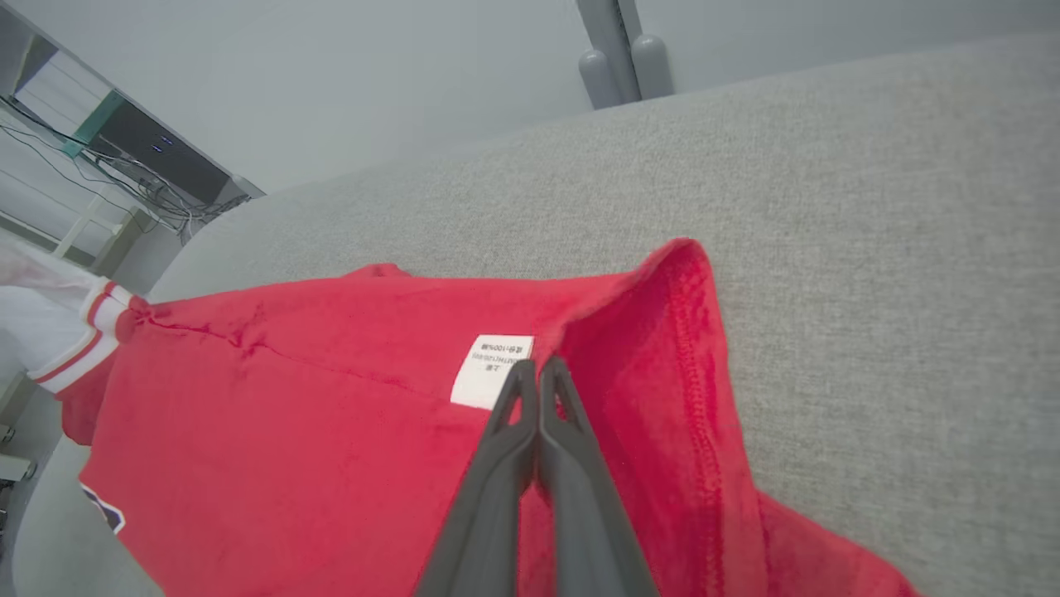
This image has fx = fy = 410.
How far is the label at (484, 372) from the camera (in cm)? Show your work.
Actual span ~ 3.2 cm
Endpoints: (462, 404), (511, 336)
Span in pixels = sqrt((511 - 462)**2 + (404 - 336)**2) = 84 px
Distance = focal length * actual span / span in pixels = 410 * 3.2 / 84 = 15.6 cm
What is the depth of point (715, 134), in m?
0.196
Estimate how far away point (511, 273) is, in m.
0.202
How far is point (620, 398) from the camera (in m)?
0.136
